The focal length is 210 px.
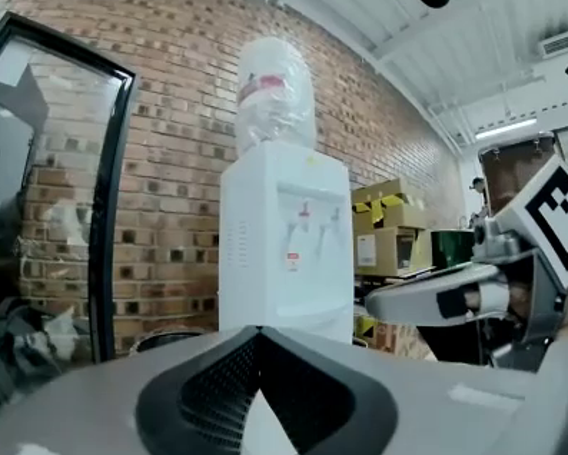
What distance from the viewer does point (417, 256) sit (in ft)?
3.54

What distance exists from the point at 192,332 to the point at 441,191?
11.253 ft

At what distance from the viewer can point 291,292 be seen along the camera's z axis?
495mm

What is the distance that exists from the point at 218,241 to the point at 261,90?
54.0 cm

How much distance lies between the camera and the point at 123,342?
0.55m

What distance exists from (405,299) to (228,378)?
0.13 meters

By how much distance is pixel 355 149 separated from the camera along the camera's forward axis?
1.44 m

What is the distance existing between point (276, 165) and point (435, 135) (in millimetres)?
3964

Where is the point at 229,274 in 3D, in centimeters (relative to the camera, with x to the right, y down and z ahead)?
(-14.8, 12.9, 57.1)

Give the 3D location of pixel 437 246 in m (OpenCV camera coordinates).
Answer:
(1.035, 0.134, 1.323)

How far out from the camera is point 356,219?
3.722ft

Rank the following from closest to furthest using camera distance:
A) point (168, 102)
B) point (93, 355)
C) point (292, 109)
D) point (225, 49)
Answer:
point (93, 355), point (292, 109), point (168, 102), point (225, 49)

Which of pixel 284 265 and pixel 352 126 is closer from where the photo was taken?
pixel 284 265

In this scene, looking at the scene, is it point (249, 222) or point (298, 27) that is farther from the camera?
point (298, 27)

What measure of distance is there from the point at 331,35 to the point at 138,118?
6.271 feet

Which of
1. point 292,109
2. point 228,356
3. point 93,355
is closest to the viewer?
point 228,356

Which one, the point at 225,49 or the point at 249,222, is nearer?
the point at 249,222

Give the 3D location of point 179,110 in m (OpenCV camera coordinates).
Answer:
(-0.405, -0.467, 0.724)

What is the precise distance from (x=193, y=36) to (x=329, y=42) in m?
1.30

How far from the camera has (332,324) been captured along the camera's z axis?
53.4 centimetres

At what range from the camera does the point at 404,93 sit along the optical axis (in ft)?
7.96

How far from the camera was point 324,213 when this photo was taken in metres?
0.58

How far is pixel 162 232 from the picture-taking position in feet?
2.18
